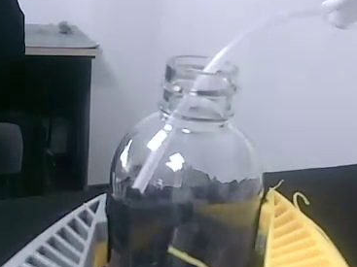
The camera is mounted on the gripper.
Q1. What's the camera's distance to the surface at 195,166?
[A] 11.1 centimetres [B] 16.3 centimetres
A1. A

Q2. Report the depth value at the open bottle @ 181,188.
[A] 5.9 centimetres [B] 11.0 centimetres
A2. B

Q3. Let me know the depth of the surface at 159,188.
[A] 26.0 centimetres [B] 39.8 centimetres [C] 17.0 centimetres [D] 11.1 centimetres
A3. D

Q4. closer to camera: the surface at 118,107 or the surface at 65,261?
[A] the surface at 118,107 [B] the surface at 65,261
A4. B

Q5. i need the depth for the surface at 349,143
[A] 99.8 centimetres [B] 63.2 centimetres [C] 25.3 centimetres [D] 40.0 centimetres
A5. A

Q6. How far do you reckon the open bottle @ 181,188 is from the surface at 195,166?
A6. 0.7 centimetres

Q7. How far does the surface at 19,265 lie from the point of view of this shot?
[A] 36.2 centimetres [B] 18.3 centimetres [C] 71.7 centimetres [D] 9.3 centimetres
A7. D

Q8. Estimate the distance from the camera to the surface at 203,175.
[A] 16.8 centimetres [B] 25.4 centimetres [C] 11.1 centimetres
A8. C

